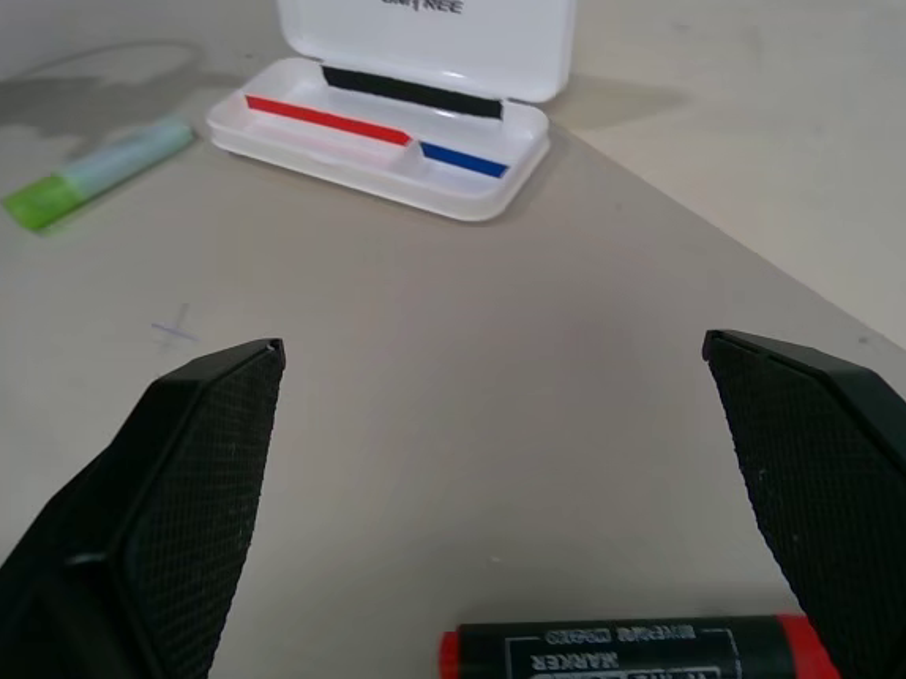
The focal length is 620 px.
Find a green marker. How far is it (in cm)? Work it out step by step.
Location: (78, 183)
Endpoints: (15, 217), (190, 127)
Apparent span = sqrt((190 - 15)^2 + (217 - 127)^2) = 197 px
Physical span: about 11.6 cm
Depth = focal length * physical span / apparent span = 620 * 11.6 / 197 = 36.5 cm
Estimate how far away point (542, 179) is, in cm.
34.9
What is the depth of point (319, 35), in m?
0.406
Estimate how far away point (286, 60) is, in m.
0.424
